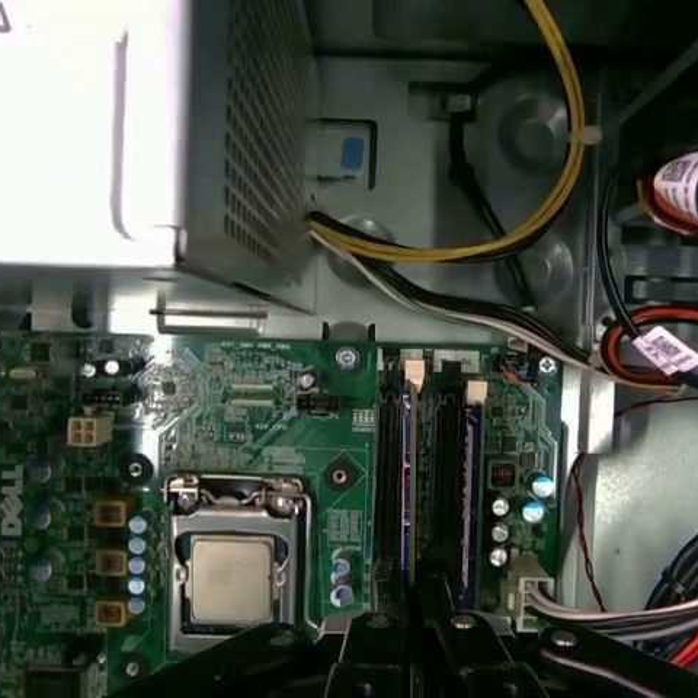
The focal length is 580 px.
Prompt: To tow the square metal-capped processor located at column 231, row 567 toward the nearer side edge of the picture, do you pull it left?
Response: yes

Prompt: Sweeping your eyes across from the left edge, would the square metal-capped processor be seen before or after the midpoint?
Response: before

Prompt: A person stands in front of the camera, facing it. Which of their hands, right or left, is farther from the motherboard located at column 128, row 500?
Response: left

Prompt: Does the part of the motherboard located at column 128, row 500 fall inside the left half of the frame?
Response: yes

